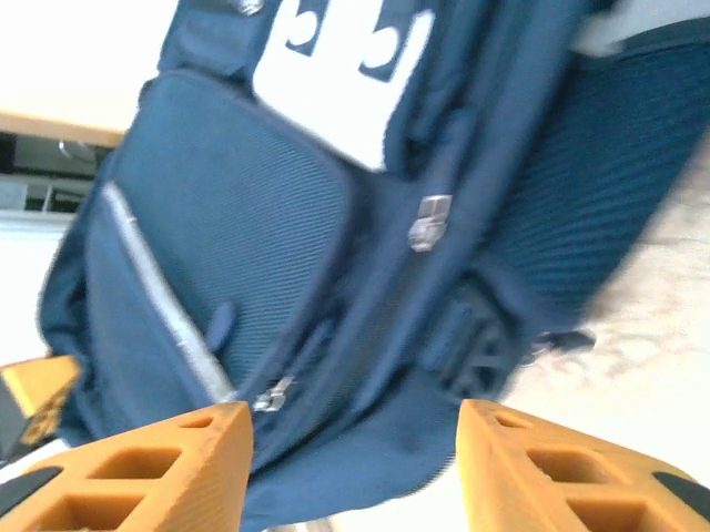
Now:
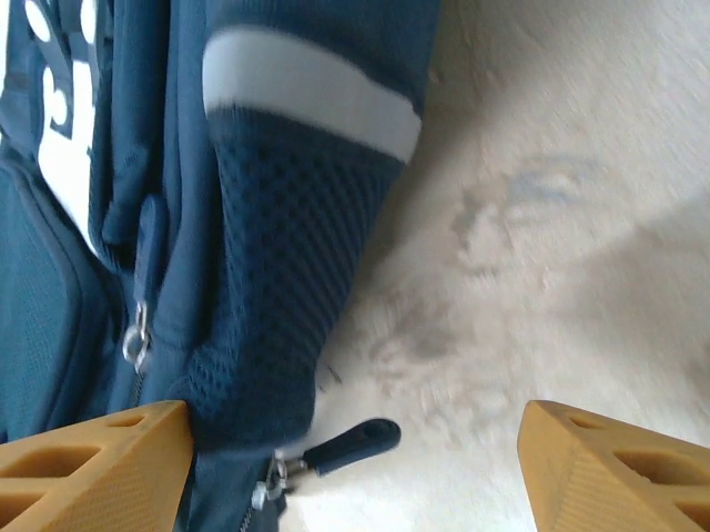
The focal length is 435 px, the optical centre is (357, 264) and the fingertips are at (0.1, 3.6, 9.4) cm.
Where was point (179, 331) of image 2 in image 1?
[478, 219]
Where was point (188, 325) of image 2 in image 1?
[488, 214]
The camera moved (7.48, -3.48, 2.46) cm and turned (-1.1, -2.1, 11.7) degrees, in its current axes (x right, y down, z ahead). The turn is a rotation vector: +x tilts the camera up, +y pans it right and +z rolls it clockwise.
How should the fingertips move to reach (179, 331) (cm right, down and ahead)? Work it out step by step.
In image 1: (478, 219)
Lens distortion: small
Without the rotation = (478, 219) rotated by (1.1, 2.1, -11.7) degrees = (483, 185)
Shift in x = 483 - 179 = 304 px
Pixels from centre = 483 - 357 = 126 px
Depth = (focal length · move right - pixels from centre · move ahead) / shift = (435 · 7.48 - 126 · 2.46) / 304 = (3253.8 - 309.96) / 304 = 2943.84 / 304 = 9.7 cm
Right of the camera = (x - centre x) · depth / focal length = (179 - 357) · 9.7 / 435 = -4.0 cm
Down from the camera = (y - centre y) · depth / focal length = (331 - 264) · 9.7 / 435 = 1.5 cm
Offset = (right, down, depth) - fingertips = (-4.0, 1.5, 9.7) - (0.1, 3.6, 9.4) = (-4.1, -2.1, 0.3) cm
If I closed now, would that point be between the fingertips? maybe
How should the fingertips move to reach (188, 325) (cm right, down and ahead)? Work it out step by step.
In image 1: (488, 214)
Lens distortion: small
Without the rotation = (488, 214) rotated by (1.1, 2.1, -11.7) degrees = (492, 177)
Shift in x = 492 - 188 = 304 px
Pixels from centre = 492 - 357 = 135 px
Depth = (focal length · move right - pixels from centre · move ahead) / shift = (435 · 7.48 - 135 · 2.46) / 304 = (3253.8 - 332.1) / 304 = 2921.7 / 304 = 9.6 cm
Right of the camera = (x - centre x) · depth / focal length = (188 - 357) · 9.6 / 435 = -3.7 cm
Down from the camera = (y - centre y) · depth / focal length = (325 - 264) · 9.6 / 435 = 1.3 cm
Offset = (right, down, depth) - fingertips = (-3.7, 1.3, 9.6) - (0.1, 3.6, 9.4) = (-3.8, -2.3, 0.2) cm
If I closed now, would that point be between the fingertips? no
